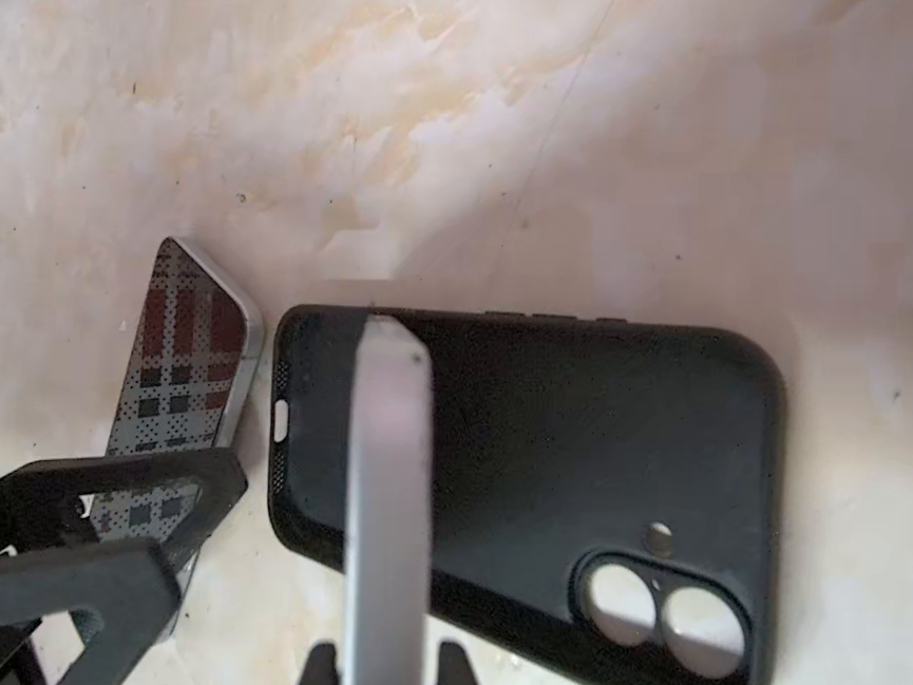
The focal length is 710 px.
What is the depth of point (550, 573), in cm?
16.5
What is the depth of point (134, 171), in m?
0.321
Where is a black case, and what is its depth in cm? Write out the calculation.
Pixel: (604, 429)
Edge pixels: (516, 650), (535, 316)
Apparent size = √((535 − 516)² + (650 − 316)²) = 335 px
Real size ≈ 7.4 cm
Depth = focal length × real size ÷ apparent size = 710 × 7.4 ÷ 335 = 15.7 cm
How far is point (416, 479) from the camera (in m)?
0.069
